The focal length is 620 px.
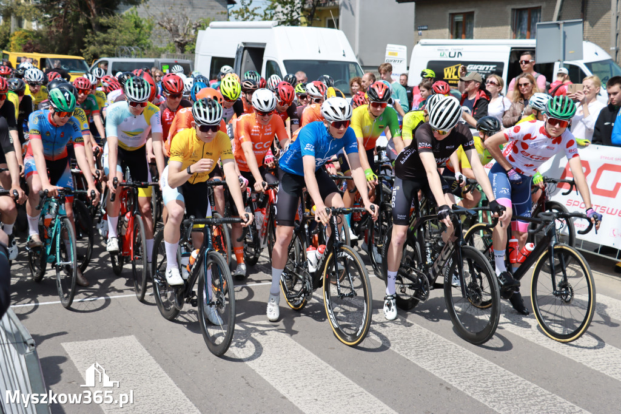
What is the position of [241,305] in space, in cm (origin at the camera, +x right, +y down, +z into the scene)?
(-71, 102, 643)

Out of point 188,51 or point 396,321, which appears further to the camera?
point 188,51

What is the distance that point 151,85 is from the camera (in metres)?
7.31

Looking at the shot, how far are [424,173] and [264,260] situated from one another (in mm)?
3161

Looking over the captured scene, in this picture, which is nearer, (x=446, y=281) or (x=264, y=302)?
(x=446, y=281)

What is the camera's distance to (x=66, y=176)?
23.3 ft

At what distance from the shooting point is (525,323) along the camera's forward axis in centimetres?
593

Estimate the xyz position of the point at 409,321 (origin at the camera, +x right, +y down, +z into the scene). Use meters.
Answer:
(0.95, 1.10, 5.99)

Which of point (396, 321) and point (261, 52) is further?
point (261, 52)

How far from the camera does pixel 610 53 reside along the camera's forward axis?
2189cm

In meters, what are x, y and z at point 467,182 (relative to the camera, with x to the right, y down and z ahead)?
(1.92, -0.30, 7.61)

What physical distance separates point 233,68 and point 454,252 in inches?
551

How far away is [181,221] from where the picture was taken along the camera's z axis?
5.53 meters

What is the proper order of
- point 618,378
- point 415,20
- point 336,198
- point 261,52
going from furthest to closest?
point 415,20 > point 261,52 > point 336,198 > point 618,378

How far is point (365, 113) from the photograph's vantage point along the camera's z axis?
25.7 ft

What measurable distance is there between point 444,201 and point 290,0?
99.6 feet

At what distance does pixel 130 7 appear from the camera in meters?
55.8

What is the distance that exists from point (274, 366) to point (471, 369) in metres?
1.54

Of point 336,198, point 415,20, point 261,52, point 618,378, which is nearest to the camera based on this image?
point 618,378

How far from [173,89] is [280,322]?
11.2 ft

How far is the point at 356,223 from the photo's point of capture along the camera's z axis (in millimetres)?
8172

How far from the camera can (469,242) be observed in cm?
598

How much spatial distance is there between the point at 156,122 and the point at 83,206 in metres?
1.23
